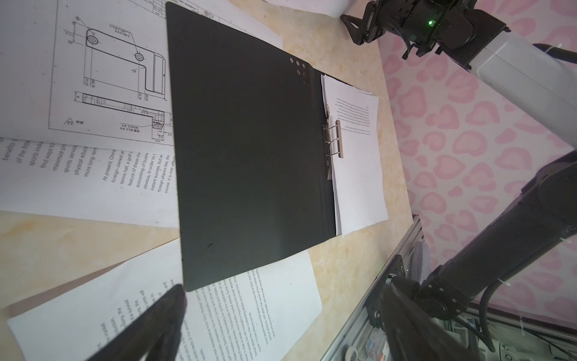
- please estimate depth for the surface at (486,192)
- It's roughly 56.2 cm from the lens.
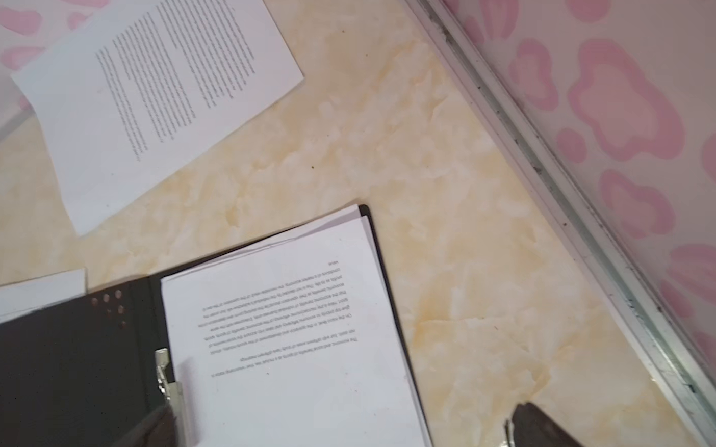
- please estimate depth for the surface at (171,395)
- It's roughly 29.8 cm from the lens.
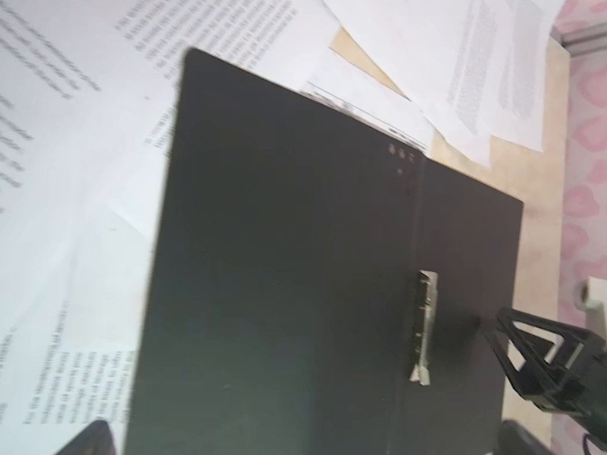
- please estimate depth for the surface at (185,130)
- It's roughly 23.0 cm from the lens.
